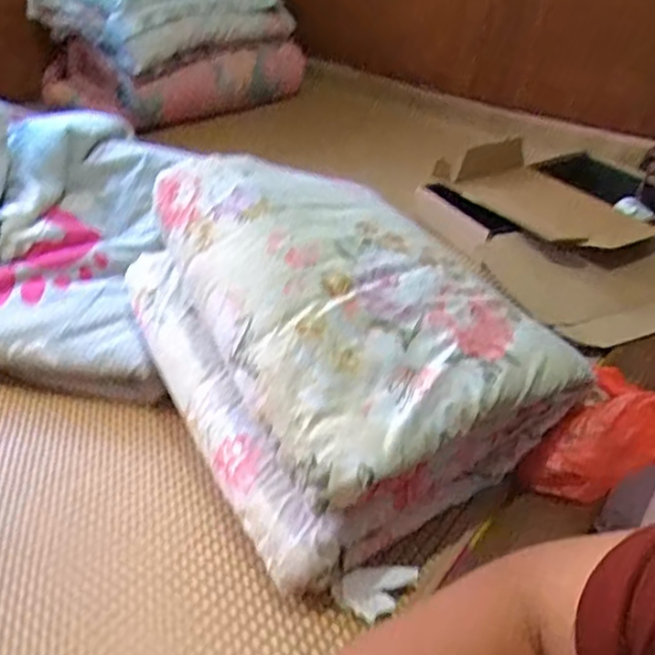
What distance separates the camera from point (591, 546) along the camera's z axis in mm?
332

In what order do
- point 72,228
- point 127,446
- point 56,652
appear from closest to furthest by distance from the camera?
1. point 56,652
2. point 127,446
3. point 72,228

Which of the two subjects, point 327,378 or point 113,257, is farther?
point 113,257

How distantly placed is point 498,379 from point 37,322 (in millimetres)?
664

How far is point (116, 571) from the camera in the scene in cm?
78.5

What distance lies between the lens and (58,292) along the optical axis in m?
1.027

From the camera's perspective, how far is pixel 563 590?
1.046ft

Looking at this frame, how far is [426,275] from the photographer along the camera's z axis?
2.829 feet

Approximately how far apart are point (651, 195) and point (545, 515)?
4.391 ft

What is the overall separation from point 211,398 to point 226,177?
0.277 meters

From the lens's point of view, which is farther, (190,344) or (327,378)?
(190,344)

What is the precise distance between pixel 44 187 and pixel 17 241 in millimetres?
162

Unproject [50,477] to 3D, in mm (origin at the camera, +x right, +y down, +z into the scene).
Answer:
(-353, 192, 885)

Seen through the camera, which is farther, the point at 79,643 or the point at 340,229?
the point at 340,229

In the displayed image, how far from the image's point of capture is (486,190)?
155.4 cm

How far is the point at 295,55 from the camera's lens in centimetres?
196.8

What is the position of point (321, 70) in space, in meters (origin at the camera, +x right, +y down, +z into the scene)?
(-0.018, -0.770, 2.060)

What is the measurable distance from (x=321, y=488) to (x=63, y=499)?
0.365 meters

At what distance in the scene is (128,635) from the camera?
72.0cm

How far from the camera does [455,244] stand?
150.7cm

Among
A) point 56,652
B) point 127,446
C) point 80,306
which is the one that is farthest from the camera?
point 80,306

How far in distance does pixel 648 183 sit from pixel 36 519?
1.734 meters

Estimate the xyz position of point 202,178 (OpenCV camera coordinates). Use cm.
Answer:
(-15.7, -18.7, 86.4)
